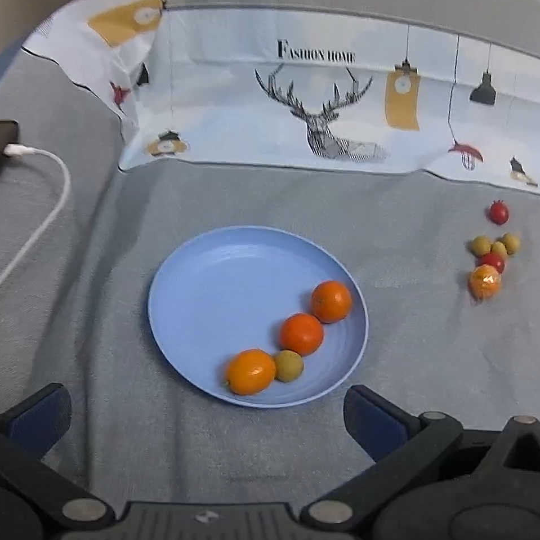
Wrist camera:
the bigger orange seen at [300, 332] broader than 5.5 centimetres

no

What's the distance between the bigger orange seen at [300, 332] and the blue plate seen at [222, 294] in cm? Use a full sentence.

distance from the bigger orange seen at [300, 332] to the blue plate seen at [222, 294] is roughly 8.7 centimetres

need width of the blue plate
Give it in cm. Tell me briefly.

The blue plate measures 19.6 centimetres across.

